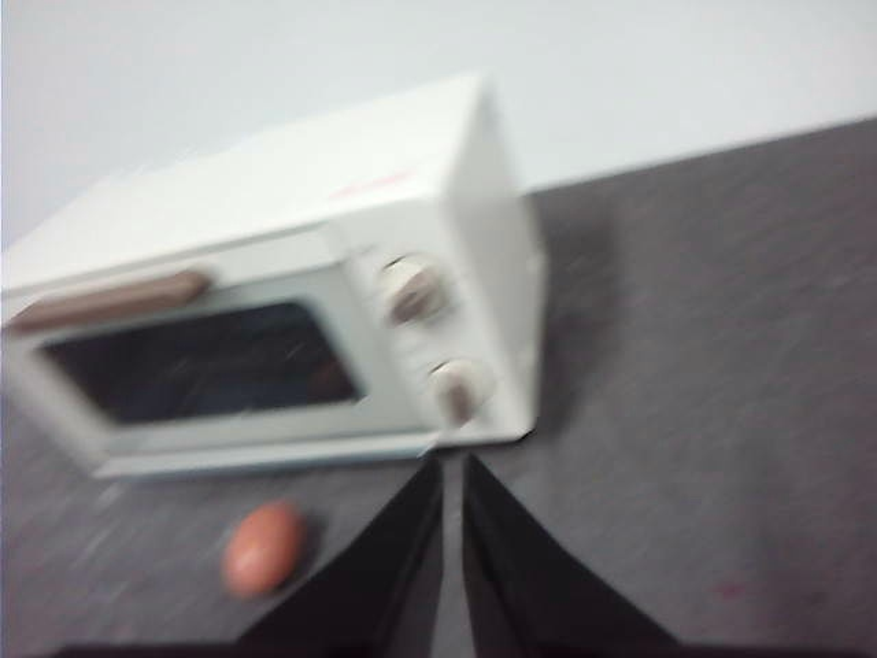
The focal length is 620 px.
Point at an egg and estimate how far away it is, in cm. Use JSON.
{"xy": [263, 551], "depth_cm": 37.6}
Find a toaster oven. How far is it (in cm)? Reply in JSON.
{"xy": [318, 291], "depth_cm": 34.7}
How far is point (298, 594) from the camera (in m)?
0.075
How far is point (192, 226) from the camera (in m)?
0.361
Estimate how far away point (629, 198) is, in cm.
65.3
